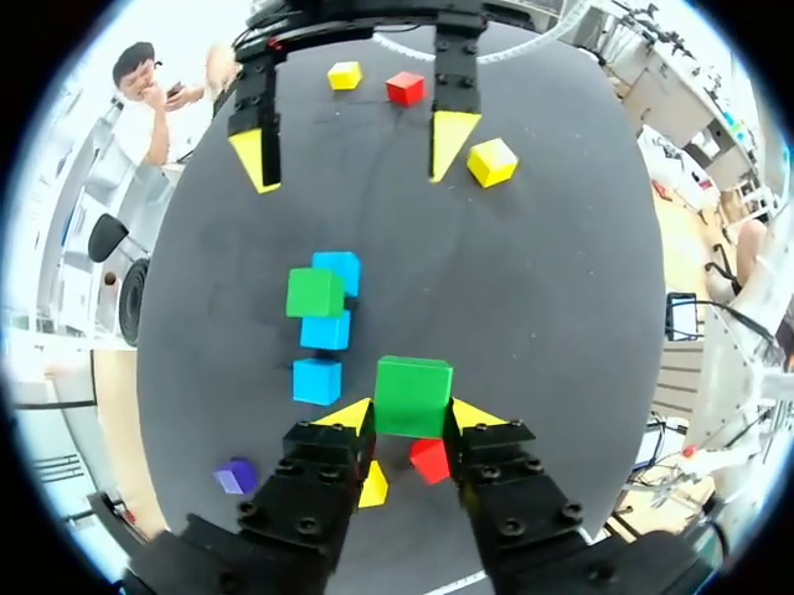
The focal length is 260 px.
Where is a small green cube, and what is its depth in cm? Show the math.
Pixel: (412, 394)
Edges: (375, 394), (449, 401)
Size in the image = sqrt((449 - 375)**2 + (401 - 394)**2) = 74 px
Actual size ~ 3.0 cm
Distance = focal length * actual size / size in the image = 260 * 3.0 / 74 = 10.5 cm
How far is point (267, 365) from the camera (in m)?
0.213
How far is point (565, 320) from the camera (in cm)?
20.2
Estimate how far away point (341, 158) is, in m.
0.234
